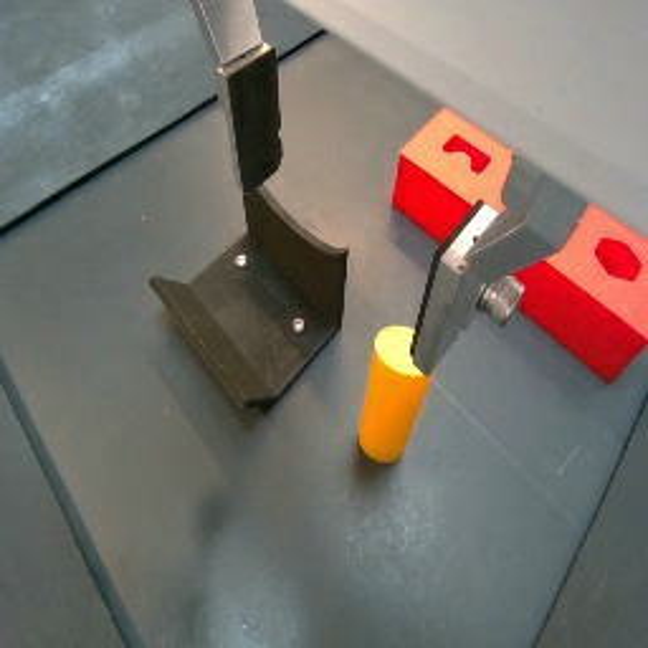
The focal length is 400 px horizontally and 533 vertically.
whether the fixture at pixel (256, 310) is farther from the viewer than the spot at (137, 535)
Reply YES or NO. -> YES
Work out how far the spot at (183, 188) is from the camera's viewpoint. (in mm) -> About 419 millimeters
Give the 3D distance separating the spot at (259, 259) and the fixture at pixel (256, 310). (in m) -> About 0.044 meters
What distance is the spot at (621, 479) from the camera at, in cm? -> About 27.7 centimeters
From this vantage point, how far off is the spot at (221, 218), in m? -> About 0.400 meters
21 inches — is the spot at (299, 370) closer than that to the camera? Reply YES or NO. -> YES
